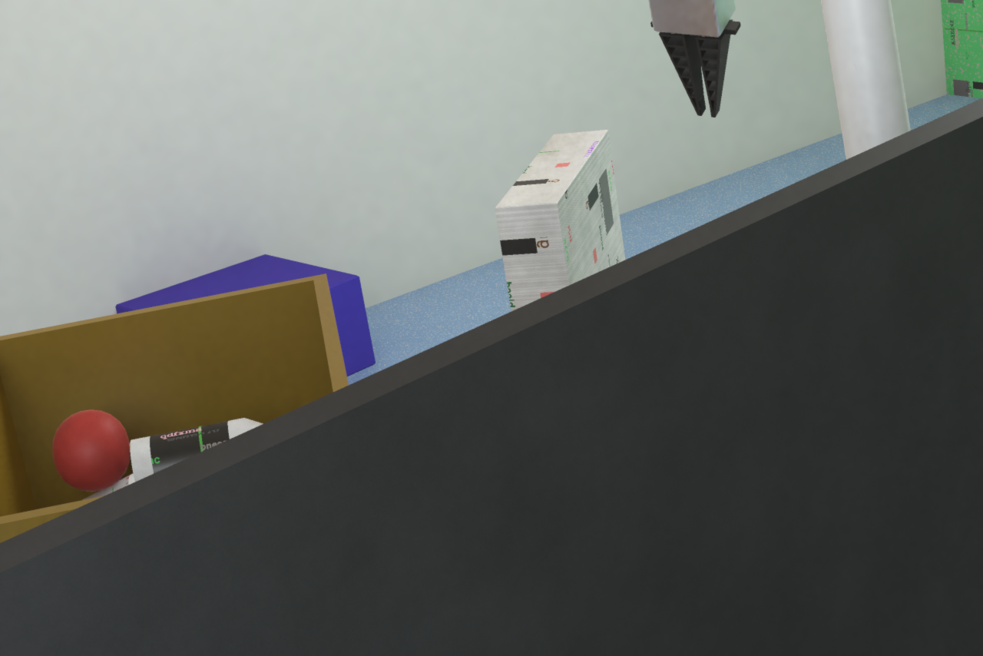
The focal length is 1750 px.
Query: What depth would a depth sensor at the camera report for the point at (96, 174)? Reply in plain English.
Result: Close to 3.81 m.
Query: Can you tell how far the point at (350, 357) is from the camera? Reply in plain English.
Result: Maybe 3.85 m.
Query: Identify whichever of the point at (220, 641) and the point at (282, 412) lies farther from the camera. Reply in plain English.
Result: The point at (282, 412) is further away.
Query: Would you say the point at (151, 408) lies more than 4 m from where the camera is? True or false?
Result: false
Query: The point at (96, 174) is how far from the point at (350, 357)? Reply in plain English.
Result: I get 0.68 m.
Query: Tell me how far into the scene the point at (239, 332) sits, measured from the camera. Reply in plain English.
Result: Roughly 1.51 m.
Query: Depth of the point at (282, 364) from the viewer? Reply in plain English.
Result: 1.52 m or so.
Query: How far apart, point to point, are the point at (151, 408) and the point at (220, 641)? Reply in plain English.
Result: 0.94 m or so.
